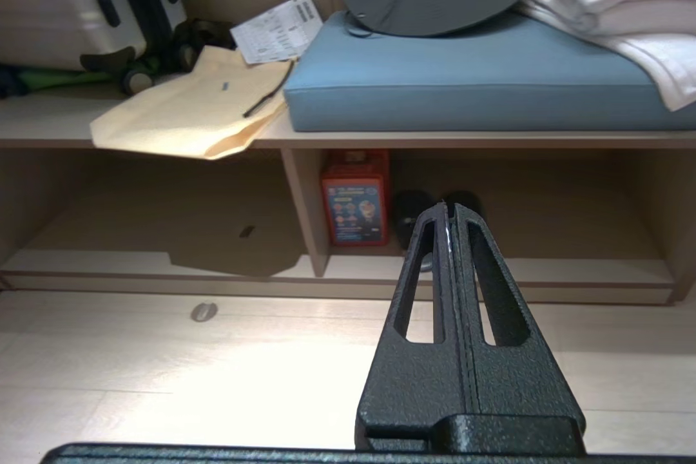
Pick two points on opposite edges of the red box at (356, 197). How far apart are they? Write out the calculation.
Actual span ~ 13.8 cm
Edge pixels: (323, 197), (386, 197)
Apparent span = 386 - 323 = 63 px
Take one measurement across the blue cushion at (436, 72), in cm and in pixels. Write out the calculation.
Actual span ~ 57.0 cm
Edge pixels: (293, 72), (644, 72)
Apparent span = 644 - 293 = 351 px
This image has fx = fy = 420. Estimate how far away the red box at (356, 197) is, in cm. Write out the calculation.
Depth = focal length * actual span / apparent span = 420 * 13.8 / 63 = 92.0 cm
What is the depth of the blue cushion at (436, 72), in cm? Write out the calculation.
Depth = focal length * actual span / apparent span = 420 * 57.0 / 351 = 68.2 cm
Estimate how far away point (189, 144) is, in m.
0.686
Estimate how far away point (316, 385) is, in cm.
83.4
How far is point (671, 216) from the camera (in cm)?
91.5
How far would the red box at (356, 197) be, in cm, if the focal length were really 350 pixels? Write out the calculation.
Depth = focal length * actual span / apparent span = 350 * 13.8 / 63 = 76.7 cm
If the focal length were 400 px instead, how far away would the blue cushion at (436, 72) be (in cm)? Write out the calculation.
Depth = focal length * actual span / apparent span = 400 * 57.0 / 351 = 65.0 cm
